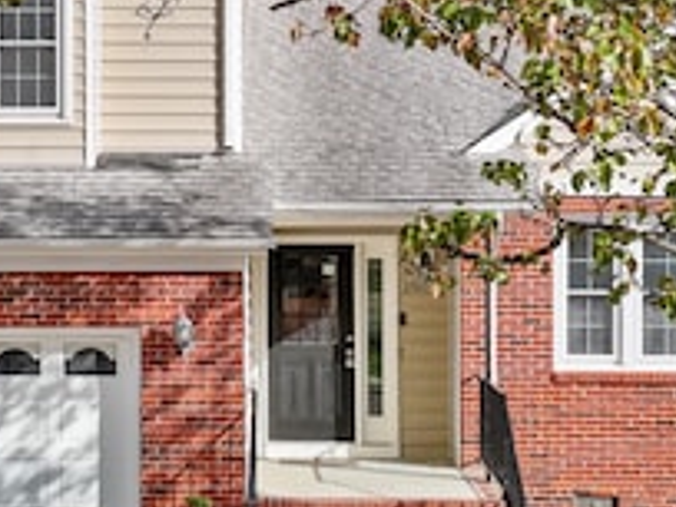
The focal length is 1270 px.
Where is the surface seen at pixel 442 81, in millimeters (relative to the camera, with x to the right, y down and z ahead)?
(1137, -1923, 14352)

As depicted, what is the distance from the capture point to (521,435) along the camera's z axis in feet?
41.6

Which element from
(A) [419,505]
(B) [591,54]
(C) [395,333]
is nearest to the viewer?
(B) [591,54]

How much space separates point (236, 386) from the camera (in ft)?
36.9

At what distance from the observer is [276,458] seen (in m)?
13.2

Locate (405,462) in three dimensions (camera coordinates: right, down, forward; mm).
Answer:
(669, 2131, 13057)

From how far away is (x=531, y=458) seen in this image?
12.6 meters

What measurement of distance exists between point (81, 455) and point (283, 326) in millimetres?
3077

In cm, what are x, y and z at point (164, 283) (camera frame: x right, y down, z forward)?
(-157, 27, 1125)

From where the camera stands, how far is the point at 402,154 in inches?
518

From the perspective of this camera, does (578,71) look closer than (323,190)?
Yes

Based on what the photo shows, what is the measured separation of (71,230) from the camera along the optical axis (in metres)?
10.9

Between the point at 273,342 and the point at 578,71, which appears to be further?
the point at 273,342

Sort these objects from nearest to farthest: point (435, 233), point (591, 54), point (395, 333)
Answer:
point (591, 54), point (435, 233), point (395, 333)

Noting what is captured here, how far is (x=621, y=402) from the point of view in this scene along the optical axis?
1277 cm

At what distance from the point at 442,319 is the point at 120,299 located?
3754 mm

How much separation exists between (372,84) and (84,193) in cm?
406

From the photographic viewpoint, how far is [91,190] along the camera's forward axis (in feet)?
38.2

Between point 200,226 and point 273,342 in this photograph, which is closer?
point 200,226

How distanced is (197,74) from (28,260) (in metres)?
2.63

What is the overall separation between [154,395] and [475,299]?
343 centimetres

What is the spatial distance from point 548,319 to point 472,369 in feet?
2.92

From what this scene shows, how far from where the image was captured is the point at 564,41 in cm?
507
